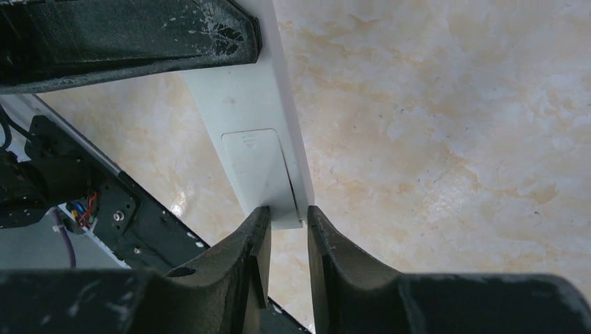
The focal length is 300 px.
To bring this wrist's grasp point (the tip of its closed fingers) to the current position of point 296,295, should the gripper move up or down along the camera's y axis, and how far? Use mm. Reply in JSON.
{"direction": "down", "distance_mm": 129}

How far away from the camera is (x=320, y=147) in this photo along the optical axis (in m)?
0.306

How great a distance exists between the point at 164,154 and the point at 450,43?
1.073 feet

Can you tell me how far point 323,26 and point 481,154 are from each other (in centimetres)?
18.2

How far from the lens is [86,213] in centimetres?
42.0

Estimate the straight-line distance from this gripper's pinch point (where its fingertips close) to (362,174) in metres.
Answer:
0.166

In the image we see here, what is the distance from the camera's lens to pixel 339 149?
30.0 centimetres

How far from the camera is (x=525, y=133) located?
0.812ft

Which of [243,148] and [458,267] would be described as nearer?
[243,148]

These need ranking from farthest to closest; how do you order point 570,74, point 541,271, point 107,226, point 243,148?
1. point 107,226
2. point 541,271
3. point 570,74
4. point 243,148

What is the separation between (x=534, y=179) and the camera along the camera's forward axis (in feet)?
0.829

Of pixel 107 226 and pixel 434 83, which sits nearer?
pixel 434 83

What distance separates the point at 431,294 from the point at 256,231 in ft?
0.264

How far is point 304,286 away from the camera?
34.9 cm

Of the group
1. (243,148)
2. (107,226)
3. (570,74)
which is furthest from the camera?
(107,226)

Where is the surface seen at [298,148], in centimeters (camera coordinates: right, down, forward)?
(0.1, -0.9, 12.8)

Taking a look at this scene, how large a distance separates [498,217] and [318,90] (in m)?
0.201

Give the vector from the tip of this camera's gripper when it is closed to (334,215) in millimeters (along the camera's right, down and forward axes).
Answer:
(44, 28, 169)

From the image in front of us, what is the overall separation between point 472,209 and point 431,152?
0.213ft

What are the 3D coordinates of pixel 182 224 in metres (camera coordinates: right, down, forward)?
(-0.144, 0.071, 0.384)

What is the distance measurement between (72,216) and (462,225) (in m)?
0.509

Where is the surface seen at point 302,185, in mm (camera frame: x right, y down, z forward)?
(3, 7, 134)

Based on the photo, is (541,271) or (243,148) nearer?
(243,148)

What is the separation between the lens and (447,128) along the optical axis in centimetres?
26.5

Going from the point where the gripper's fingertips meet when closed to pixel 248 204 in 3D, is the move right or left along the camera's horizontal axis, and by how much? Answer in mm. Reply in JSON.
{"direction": "left", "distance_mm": 18}

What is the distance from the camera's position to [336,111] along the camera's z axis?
29.3 centimetres

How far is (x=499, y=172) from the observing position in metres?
0.260
